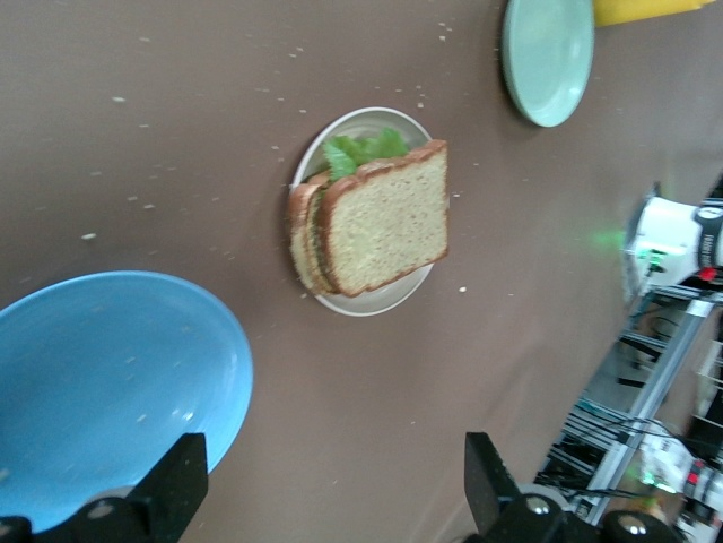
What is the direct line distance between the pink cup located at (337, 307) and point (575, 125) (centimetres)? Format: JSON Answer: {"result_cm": null}
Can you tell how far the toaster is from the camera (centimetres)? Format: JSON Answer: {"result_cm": null}
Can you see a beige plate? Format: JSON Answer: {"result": true}
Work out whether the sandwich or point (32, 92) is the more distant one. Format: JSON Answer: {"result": "sandwich"}
